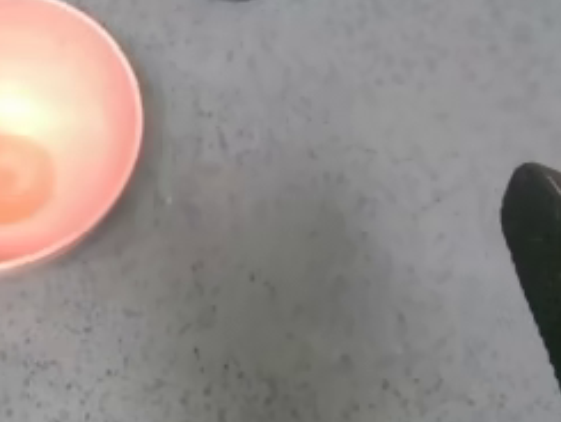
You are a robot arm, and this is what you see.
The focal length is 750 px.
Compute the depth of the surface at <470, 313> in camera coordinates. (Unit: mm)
413 millimeters
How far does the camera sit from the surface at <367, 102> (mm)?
453 millimeters
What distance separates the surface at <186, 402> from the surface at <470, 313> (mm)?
159 millimeters
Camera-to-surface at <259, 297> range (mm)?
394 millimeters
